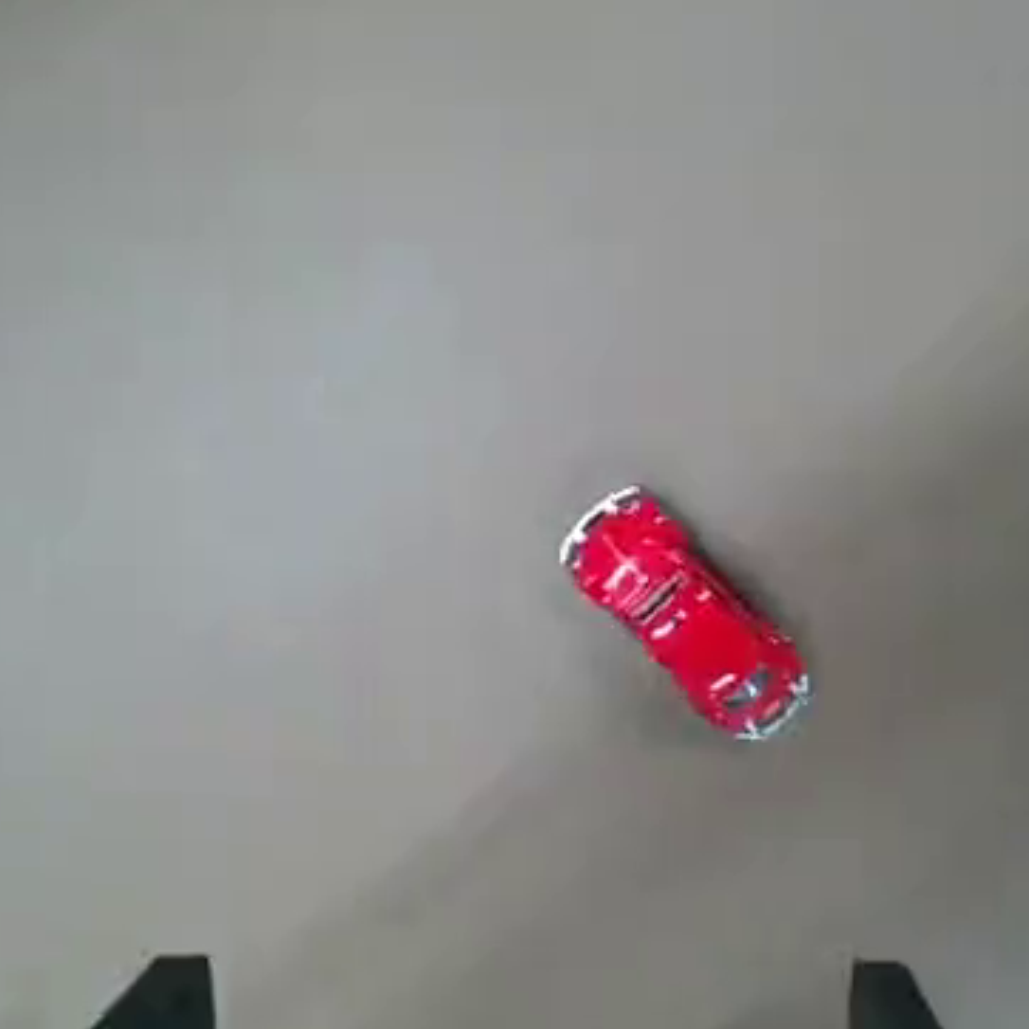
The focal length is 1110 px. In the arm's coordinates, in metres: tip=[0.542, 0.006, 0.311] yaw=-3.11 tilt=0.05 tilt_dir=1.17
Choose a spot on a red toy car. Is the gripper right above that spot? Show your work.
Red toy car: at (632, 561)
Spot straight below the gripper: (604, 615)
Gap right in the picture ≈ 0.012 m
Gap up in the picture ≈ 0.027 m
Picture right, in the arm's axes = (cos(yaw), sin(yaw)) = (cos(-3.11), sin(-3.11)) = (-1.000, -0.032)
Picture up, in the arm's axes = (-sin(yaw), cos(yaw)) = (0.032, -1.000)
Move = gap right × picture right + gap up × picture up = 0.012 × (-1.000, -0.032) + 0.027 × (0.032, -1.000) = (-0.011, -0.027) m
Goal = tip + move = (0.542, 0.006) + (-0.011, -0.027) = (0.531, -0.021) m
Length of the move = √((-0.011)² + (-0.027)²) = 0.029 m
Lined up (within 0.02 m)? 0.029 ≥ 0.02, so no
